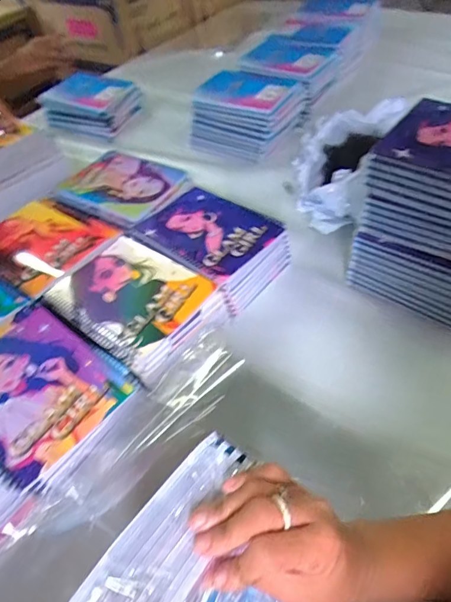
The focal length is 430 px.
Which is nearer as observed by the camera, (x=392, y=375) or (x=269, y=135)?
(x=392, y=375)

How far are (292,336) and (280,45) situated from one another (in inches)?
35.39

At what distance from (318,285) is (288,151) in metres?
0.41

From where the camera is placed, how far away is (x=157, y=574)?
259mm

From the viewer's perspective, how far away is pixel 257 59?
3.214ft

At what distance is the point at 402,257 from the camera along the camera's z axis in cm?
55.4

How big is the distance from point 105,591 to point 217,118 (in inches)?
34.67

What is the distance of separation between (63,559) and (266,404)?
0.916 feet

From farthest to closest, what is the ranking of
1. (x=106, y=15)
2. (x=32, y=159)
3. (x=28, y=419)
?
(x=106, y=15)
(x=32, y=159)
(x=28, y=419)

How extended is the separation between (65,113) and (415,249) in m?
0.94

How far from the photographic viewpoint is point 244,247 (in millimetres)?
622

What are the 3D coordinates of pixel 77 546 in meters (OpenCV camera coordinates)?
(-0.159, 0.264, 0.460)

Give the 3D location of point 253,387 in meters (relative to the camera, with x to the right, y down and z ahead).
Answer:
(0.037, 0.113, 0.561)

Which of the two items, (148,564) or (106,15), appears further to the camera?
(106,15)

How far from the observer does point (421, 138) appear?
49.9 centimetres

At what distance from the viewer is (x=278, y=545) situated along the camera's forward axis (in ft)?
0.80

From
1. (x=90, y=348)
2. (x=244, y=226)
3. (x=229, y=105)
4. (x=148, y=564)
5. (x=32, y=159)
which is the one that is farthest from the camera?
(x=229, y=105)

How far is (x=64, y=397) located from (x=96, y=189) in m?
0.42

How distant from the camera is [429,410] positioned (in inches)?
20.36

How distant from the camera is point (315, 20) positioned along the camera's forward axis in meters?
1.21

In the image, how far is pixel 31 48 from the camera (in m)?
1.27

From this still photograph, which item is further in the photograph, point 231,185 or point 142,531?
point 231,185

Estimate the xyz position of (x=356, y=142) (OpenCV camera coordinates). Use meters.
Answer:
(0.238, -0.288, 0.778)
